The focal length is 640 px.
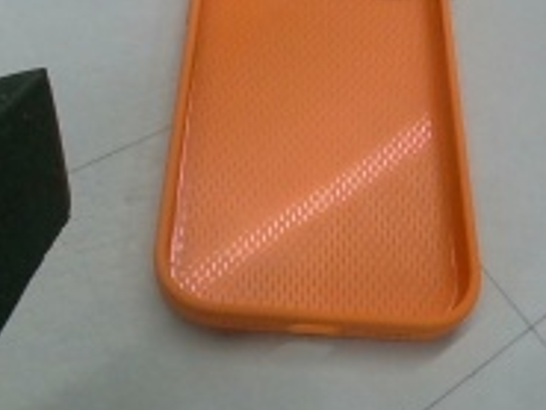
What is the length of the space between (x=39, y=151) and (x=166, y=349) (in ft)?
0.218

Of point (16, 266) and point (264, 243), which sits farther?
point (264, 243)

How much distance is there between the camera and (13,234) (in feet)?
0.275

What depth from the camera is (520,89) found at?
18.7 cm

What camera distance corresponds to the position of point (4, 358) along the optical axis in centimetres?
13.8

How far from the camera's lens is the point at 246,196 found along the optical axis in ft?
0.529

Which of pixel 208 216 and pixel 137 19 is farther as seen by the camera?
pixel 137 19

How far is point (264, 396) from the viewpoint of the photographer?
14.0cm

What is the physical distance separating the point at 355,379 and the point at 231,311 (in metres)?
0.031

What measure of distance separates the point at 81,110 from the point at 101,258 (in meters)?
0.043

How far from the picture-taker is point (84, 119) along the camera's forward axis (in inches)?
6.60

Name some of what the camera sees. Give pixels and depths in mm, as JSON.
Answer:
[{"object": "phone case", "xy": [317, 140], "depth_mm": 171}]

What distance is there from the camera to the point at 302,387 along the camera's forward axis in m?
0.141

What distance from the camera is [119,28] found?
18.3 cm

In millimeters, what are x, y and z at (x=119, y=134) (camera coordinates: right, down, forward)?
(-40, -19, 167)

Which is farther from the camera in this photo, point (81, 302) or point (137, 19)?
point (137, 19)

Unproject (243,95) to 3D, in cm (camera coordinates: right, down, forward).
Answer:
(-0.8, -3.0, 17.5)

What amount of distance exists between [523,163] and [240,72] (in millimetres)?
83
